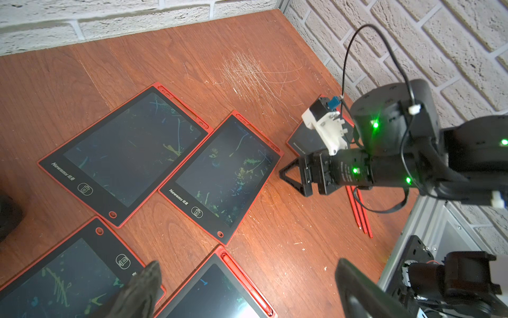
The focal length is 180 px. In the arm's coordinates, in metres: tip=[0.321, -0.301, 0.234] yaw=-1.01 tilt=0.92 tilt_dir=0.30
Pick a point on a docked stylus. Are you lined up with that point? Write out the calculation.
Docked stylus: pixel (245, 282)
Where the gripper would land, going straight down: (207, 252)
Gap right in the image ≈ 0.063 m
Gap up in the image ≈ -0.042 m
Image right, in the arm's axes = (cos(yaw), sin(yaw)) = (cos(-1.01), sin(-1.01)) = (0.532, -0.847)
Image up, in the arm's axes = (-sin(yaw), cos(yaw)) = (0.847, 0.532)
Move = gap right × image right + gap up × image up = 0.063 × (0.532, -0.847) + (-0.042) × (0.847, 0.532) = (-0.002, -0.076) m
Target = tip + move = (0.321, -0.301) + (-0.002, -0.076) = (0.319, -0.377) m
Distance to move = √((-0.002)² + (-0.076)²) = 0.076 m
Lined up (within 0.02 m)? 0.076 ≥ 0.02, so no
